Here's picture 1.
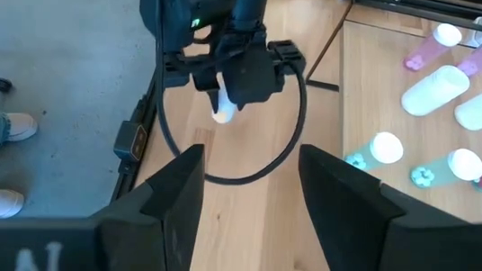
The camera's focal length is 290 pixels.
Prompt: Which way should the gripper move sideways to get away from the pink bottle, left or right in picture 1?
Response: Left

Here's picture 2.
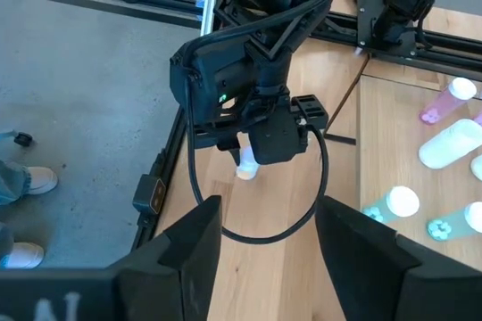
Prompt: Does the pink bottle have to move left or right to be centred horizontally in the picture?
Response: Left

